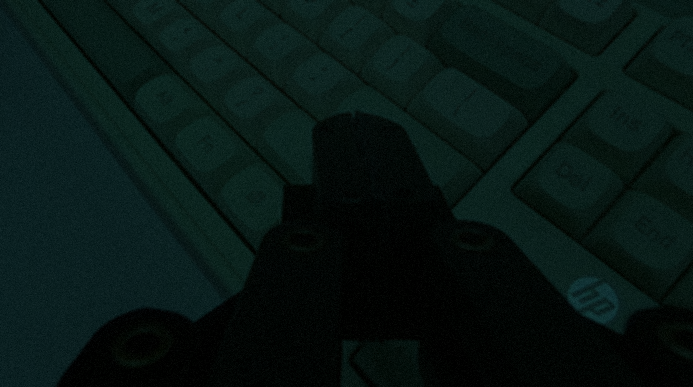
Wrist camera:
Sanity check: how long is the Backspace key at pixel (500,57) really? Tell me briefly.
The longest side of the Backspace key at pixel (500,57) is approximately 0.036m.
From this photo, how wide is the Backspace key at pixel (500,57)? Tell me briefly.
The width across the Backspace key at pixel (500,57) works out to 0.017m.
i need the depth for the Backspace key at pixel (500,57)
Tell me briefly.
The depth of the Backspace key at pixel (500,57) is 0.137m.
